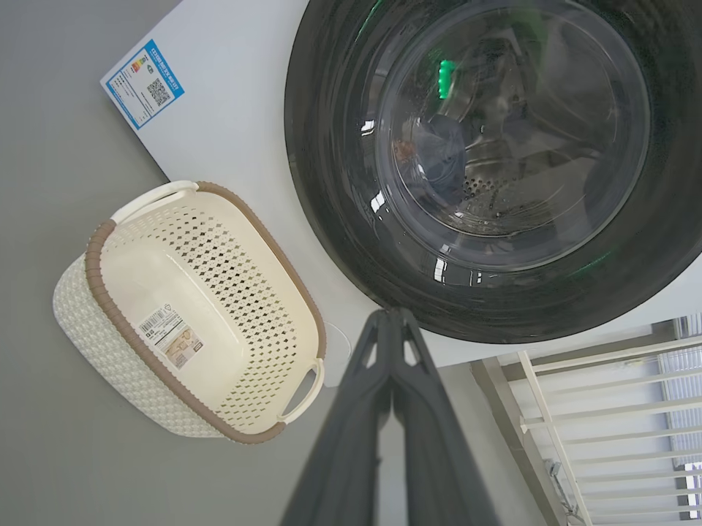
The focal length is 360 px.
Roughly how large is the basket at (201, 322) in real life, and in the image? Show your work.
Actual size ≈ 27.1 cm
Edges: (111, 218), (287, 423)
Apparent size = √((287 - 111)² + (423 - 218)²) = 270 px
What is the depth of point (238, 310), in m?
0.53
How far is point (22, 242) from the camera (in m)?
0.34
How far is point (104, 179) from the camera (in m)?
0.43
